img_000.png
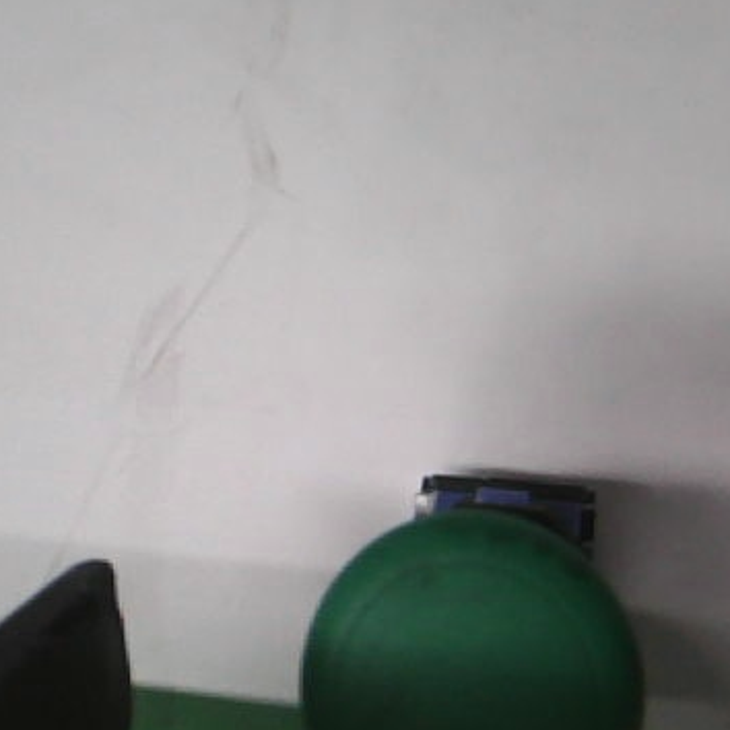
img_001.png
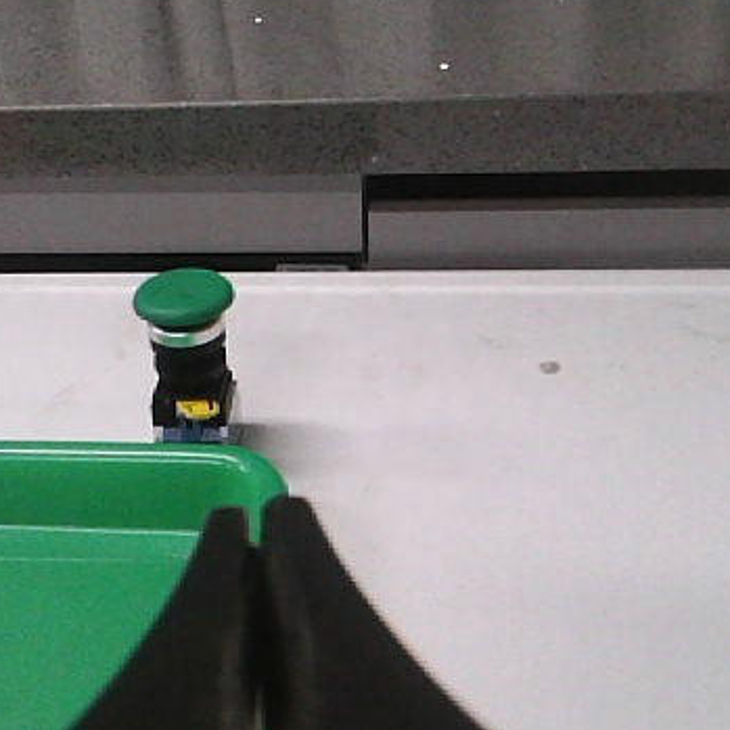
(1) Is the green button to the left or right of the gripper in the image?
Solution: Left
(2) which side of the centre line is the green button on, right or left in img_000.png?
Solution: Right
